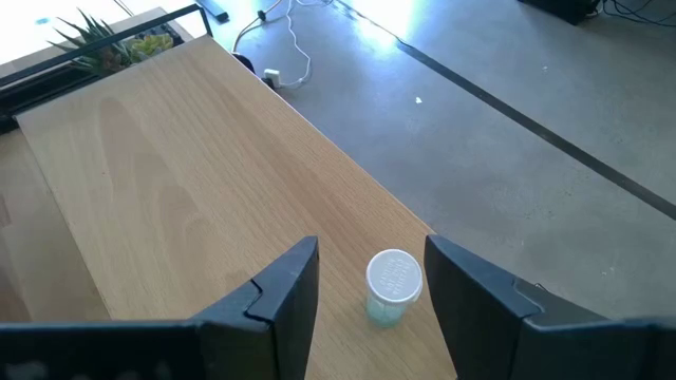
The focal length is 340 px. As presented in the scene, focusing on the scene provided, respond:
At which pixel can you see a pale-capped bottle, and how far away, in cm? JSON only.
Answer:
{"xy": [393, 285], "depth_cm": 15.8}

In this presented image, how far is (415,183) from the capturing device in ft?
4.820

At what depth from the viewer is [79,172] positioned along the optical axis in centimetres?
27.3

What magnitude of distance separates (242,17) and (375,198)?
7.670ft

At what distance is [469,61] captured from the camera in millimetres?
1929

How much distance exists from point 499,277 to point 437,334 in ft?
0.483

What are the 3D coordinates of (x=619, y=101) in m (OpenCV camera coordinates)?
(1.431, -0.463, 1.759)

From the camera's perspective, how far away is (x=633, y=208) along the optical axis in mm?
1409

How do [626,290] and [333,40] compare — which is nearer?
[626,290]

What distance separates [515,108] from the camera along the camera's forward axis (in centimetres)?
172.5

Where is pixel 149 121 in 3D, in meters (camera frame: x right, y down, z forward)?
(-0.173, -0.061, 0.300)

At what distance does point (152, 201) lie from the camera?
255 mm

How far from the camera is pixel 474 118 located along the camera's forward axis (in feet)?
5.516

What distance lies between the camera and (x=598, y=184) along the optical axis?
1.472 meters

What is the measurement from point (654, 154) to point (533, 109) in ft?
1.835

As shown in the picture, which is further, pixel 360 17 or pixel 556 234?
pixel 360 17

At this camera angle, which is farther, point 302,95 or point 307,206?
point 302,95

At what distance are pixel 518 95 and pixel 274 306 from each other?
2012 mm
